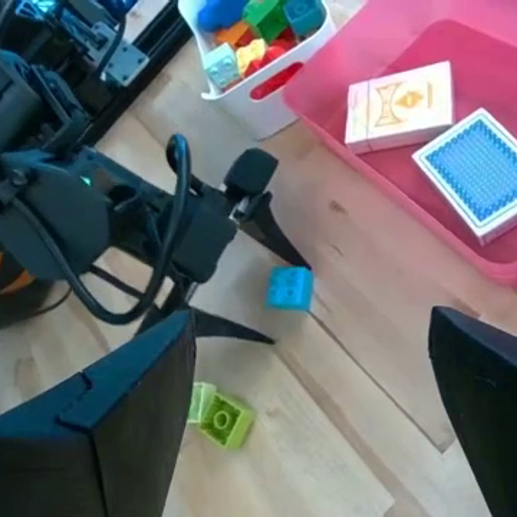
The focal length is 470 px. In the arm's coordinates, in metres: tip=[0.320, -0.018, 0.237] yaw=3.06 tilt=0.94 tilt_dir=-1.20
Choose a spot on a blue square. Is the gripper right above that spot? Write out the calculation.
Blue square: at (290, 289)
Where the gripper would land: (490, 428)
Offset right in the image ≈ -0.130 m
Offset up in the image ≈ 0.112 m
Image right, in the arm's axes = (cos(yaw), sin(yaw)) = (cos(3.06), sin(3.06)) = (-0.997, 0.082)
Image up, in the arm's axes = (-sin(yaw), cos(yaw)) = (-0.082, -0.997)
Move = offset right * image right + offset up * image up = -0.130 * (-0.997, 0.082) + 0.112 * (-0.082, -0.997) = (0.120, -0.122) m
New position = tip + move = (0.320, -0.018) + (0.120, -0.122) = (0.440, -0.140) m
Distance to move = sqrt(0.120^2 + (-0.122)^2) = 0.171 m
Lined up (within 0.02 m)? 0.171 >= 0.02, so no
